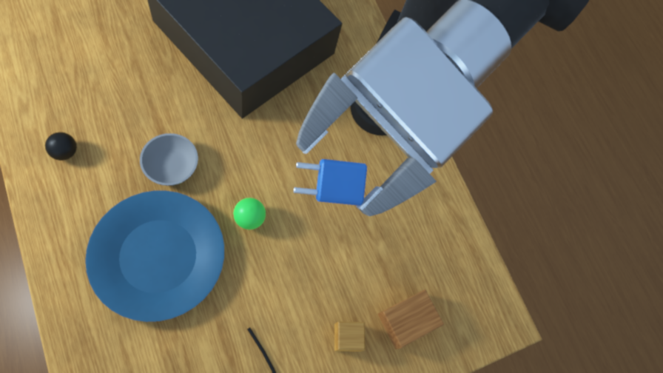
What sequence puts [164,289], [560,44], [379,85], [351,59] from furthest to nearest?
[560,44] → [351,59] → [164,289] → [379,85]

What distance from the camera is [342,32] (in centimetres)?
90.4

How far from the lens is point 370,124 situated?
818mm

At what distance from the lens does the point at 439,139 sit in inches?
15.41

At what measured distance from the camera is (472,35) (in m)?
0.390

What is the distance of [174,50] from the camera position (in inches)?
33.26

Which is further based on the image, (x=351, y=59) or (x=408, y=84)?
(x=351, y=59)

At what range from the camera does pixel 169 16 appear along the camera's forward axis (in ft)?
2.559

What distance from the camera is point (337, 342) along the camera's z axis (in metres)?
0.704

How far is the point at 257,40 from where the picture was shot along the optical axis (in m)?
0.777

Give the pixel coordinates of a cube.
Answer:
[349,336]

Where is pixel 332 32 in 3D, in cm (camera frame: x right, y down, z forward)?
(0.2, -23.5, 81.0)

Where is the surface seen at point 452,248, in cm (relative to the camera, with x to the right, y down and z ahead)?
(18.2, 9.3, 80.0)

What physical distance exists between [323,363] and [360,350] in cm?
5.5

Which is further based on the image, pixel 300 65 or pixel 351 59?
pixel 351 59

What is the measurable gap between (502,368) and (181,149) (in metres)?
1.153

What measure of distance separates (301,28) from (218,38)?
0.123 metres

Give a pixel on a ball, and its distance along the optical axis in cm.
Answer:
(249, 213), 72.6 cm

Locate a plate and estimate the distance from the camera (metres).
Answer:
[155, 256], 0.727 metres

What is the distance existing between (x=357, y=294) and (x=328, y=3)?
0.500 m
